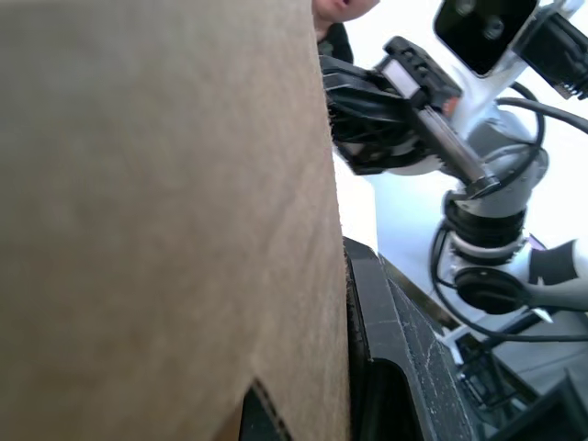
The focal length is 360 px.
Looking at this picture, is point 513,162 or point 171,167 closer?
point 171,167

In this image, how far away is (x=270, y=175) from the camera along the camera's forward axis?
0.176ft

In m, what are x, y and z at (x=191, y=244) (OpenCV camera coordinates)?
(-0.012, 0.003, 0.041)

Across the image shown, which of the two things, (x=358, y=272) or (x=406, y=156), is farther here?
(x=406, y=156)

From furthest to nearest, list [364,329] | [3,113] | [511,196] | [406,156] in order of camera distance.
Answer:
[511,196] > [406,156] > [364,329] > [3,113]

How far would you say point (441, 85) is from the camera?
0.155m

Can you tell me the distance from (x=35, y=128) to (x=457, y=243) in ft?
1.111

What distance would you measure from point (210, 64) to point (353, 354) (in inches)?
1.99

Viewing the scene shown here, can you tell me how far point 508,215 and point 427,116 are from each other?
173mm

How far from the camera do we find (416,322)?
0.066 meters

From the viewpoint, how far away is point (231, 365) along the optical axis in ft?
0.147

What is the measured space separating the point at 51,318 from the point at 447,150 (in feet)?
0.521

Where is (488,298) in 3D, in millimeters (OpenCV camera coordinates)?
(181, 74, 332)

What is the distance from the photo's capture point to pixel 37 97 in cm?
3.3

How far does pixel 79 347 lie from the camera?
0.115 feet

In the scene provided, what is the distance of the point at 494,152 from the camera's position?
0.240 metres

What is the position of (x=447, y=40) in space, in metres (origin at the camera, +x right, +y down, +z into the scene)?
(0.072, -0.082, 0.166)

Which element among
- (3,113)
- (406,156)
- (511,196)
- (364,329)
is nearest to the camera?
(3,113)

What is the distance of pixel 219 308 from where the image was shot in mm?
44

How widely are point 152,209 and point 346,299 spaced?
41 mm

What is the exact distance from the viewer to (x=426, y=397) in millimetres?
57

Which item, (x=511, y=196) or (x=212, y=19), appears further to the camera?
(x=511, y=196)

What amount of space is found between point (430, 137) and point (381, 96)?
2.8 centimetres
